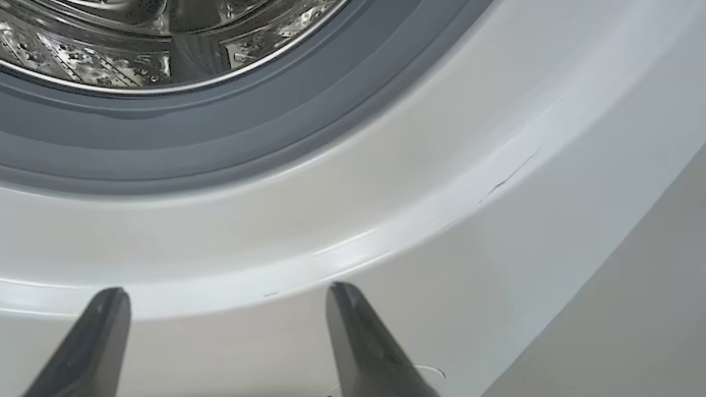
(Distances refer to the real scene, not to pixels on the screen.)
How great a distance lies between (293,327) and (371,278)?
62 millimetres

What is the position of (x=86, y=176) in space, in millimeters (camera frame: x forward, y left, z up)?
(243, 140, 13)

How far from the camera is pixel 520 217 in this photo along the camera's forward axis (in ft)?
0.970

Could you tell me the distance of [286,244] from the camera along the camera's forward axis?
0.298 meters

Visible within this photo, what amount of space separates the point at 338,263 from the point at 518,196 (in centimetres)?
10.4

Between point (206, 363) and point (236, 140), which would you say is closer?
point (236, 140)

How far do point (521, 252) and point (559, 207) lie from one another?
35mm

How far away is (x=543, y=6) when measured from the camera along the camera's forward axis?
0.228 m

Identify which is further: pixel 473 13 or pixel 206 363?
pixel 206 363

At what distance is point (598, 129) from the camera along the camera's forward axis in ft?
0.867

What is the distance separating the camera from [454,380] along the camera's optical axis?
0.401 meters

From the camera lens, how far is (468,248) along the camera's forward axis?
1.004 feet

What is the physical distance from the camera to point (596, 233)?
300 mm

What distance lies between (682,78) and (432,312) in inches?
7.01

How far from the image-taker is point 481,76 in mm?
245

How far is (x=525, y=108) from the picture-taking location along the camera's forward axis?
260mm

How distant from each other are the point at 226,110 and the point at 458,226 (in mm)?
145

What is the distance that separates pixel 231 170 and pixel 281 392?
212mm

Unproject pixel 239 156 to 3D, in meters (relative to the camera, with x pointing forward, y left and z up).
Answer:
(0.251, 0.058, 0.022)

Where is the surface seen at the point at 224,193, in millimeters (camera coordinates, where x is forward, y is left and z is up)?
(268, 71, 3)
